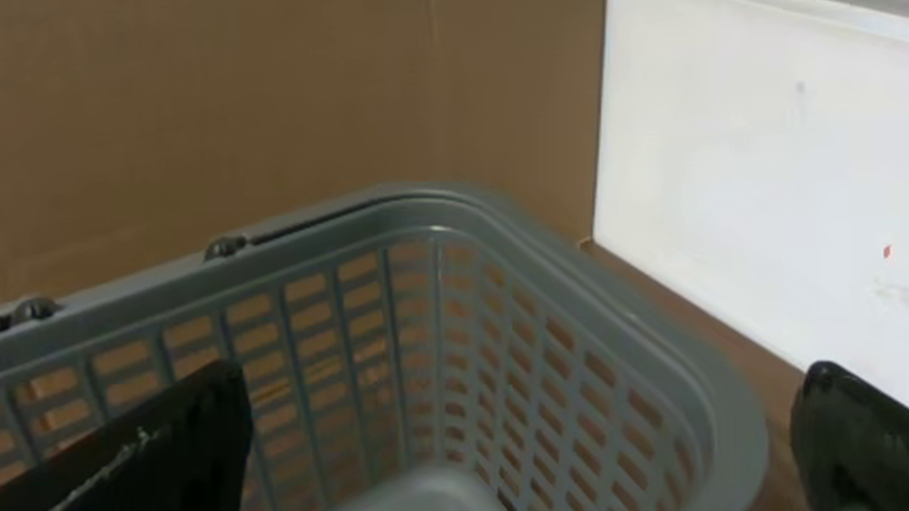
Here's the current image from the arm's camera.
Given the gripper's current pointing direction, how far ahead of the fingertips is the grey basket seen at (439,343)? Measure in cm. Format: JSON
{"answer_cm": 31.4}
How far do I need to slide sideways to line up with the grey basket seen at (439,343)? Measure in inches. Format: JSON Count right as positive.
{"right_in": -2.2}
